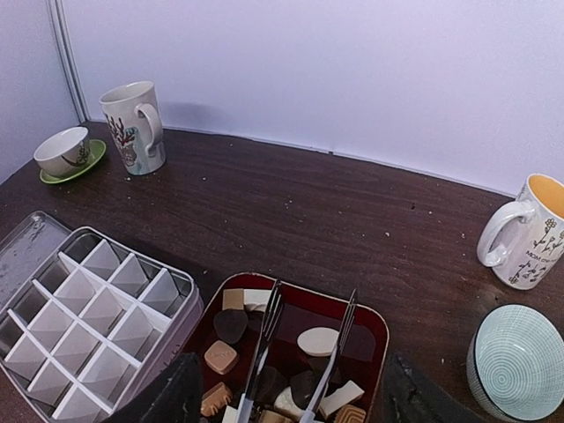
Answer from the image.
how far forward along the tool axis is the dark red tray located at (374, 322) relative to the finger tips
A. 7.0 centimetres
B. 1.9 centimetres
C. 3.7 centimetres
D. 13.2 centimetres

D. 13.2 centimetres

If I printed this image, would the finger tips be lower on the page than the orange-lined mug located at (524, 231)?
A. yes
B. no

A. yes

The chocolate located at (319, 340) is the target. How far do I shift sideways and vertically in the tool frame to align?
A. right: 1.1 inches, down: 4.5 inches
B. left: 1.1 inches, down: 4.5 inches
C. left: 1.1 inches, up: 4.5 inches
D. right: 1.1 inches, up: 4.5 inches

A. right: 1.1 inches, down: 4.5 inches

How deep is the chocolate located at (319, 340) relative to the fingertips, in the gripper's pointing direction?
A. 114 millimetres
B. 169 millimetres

A. 114 millimetres

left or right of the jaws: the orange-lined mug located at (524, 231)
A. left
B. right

B. right

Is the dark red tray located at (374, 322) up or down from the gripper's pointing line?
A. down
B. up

A. down

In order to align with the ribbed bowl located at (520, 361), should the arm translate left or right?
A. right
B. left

A. right

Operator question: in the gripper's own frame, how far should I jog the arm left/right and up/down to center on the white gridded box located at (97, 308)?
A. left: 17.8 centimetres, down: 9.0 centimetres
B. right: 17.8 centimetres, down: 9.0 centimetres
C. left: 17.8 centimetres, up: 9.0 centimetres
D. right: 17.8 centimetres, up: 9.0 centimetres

A. left: 17.8 centimetres, down: 9.0 centimetres

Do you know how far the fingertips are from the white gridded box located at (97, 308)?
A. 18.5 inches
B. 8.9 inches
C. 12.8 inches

B. 8.9 inches

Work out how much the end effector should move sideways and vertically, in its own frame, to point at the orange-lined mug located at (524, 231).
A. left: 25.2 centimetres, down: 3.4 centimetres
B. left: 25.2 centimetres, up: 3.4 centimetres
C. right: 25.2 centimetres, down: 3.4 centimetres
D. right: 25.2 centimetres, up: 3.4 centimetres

C. right: 25.2 centimetres, down: 3.4 centimetres

